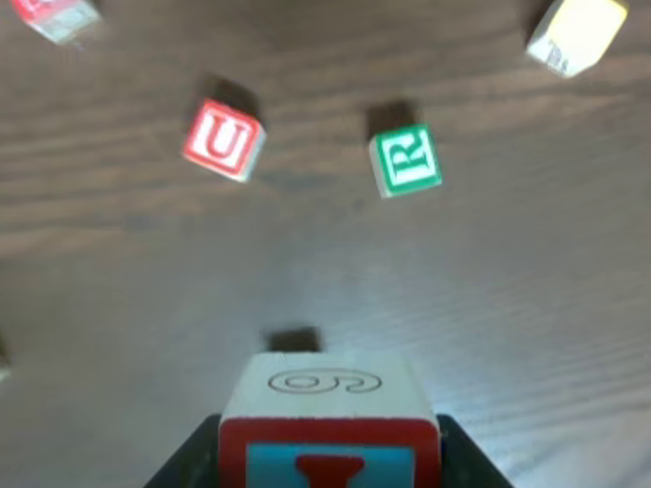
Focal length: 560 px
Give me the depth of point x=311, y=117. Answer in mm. about 304 mm
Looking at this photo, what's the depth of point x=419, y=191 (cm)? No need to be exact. about 31 cm
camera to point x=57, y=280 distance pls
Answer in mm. about 305 mm
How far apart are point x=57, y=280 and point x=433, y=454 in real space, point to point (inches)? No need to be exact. about 11 in
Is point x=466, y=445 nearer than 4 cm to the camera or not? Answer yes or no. no
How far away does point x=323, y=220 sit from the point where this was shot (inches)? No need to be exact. about 12 in
